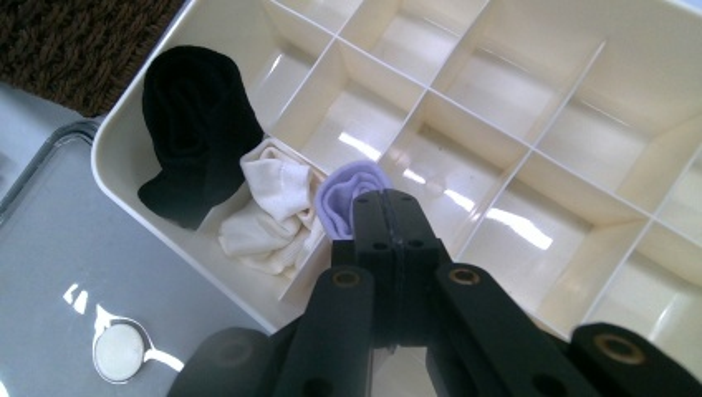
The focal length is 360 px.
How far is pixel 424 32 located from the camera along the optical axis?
0.754ft

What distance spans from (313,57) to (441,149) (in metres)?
0.105

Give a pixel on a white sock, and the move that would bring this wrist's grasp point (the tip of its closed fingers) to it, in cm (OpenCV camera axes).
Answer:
[270, 214], offset (-5.0, 0.2, 7.4)

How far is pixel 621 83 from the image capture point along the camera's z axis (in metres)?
0.182

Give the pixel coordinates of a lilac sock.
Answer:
(351,192)

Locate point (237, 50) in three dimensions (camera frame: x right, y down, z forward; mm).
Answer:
(-68, -88, 214)

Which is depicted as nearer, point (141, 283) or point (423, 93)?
point (423, 93)

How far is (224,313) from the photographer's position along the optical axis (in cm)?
22.8

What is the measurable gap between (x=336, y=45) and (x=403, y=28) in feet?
0.207

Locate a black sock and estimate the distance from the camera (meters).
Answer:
(196, 124), 0.175 meters

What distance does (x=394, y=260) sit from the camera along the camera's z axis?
79mm

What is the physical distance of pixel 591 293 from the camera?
158 mm

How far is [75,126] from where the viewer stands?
0.266m

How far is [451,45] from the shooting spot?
225 millimetres

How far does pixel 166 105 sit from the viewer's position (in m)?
0.169

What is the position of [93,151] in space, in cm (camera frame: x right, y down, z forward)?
(-12.3, -2.2, 17.1)

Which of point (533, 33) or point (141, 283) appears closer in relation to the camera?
point (533, 33)

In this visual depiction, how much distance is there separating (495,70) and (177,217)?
19.9cm

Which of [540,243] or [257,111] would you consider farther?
[257,111]

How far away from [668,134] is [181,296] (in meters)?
0.297
